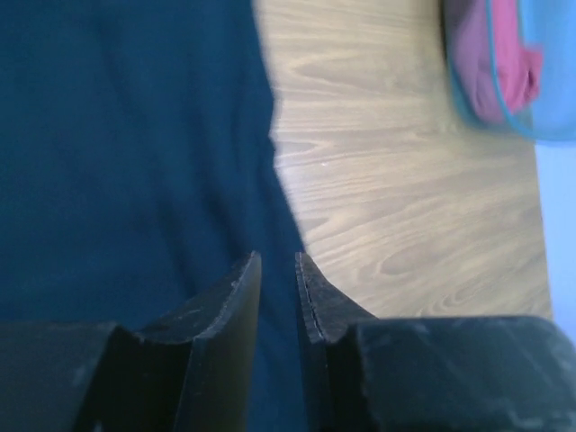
Between the bin at [540, 100] and the spot at [49, 184], the lens is nearest to the spot at [49, 184].
Between the spot at [337, 256] and the spot at [471, 311], the one that comes first in depth is the spot at [337, 256].
The camera is separated from the spot at [460, 178] by 0.458 m.
The spot at [291, 277] appears at a camera distance of 0.319 m.
Relative to the camera, the spot at [278, 226] sits at a depth of 0.313 m.
From the lens, the spot at [185, 52] is about 0.273 m away.
The estimated distance from the spot at [460, 178] to the bin at [540, 100] is 0.224 m.
